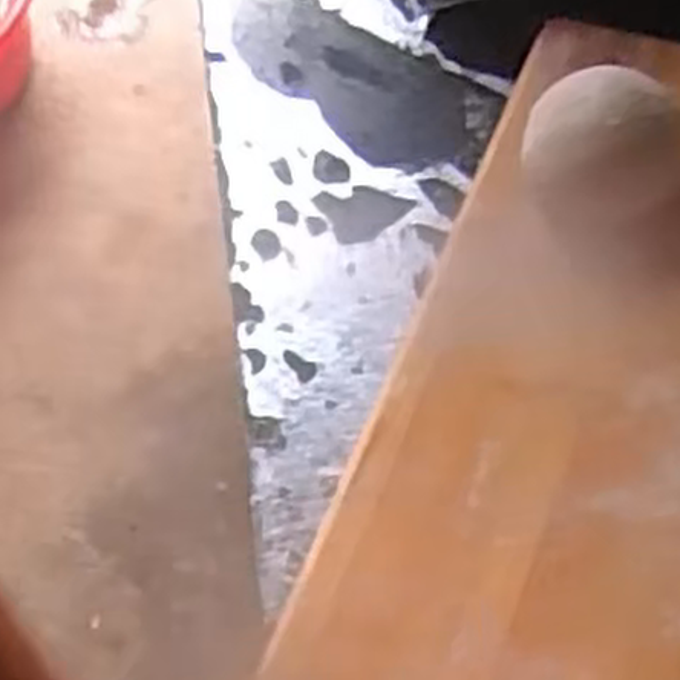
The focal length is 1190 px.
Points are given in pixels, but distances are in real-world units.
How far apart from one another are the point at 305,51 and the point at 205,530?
0.830 metres

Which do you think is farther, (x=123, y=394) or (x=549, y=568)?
(x=123, y=394)

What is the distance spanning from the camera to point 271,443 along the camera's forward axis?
0.524m

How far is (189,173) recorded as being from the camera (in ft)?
5.246

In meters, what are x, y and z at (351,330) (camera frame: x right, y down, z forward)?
(0.005, -0.004, 0.542)

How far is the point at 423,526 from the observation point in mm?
464

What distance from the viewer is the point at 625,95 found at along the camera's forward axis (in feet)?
1.664

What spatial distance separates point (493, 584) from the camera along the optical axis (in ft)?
1.478

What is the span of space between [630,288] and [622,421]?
6.5 cm

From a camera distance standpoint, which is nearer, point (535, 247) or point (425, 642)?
point (425, 642)

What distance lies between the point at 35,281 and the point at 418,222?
1061 mm

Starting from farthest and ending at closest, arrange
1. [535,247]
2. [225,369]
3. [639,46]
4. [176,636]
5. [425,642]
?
[225,369] > [176,636] > [639,46] > [535,247] > [425,642]

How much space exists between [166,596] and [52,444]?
0.227 meters

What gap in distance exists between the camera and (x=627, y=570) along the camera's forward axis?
0.446 m

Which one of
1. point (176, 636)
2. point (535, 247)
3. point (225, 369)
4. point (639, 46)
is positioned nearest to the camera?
point (535, 247)

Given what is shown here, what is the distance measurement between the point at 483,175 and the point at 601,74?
0.075 m

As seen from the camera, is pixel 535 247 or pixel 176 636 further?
pixel 176 636

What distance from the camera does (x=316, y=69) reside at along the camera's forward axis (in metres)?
0.639

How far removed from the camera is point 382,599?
0.450 meters

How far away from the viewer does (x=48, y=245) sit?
1589 millimetres

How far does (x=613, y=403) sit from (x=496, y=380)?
4.9 cm

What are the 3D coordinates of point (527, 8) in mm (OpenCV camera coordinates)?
(102, -180, 642)

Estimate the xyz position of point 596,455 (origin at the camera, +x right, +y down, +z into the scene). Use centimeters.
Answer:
(10.3, 4.6, 47.2)
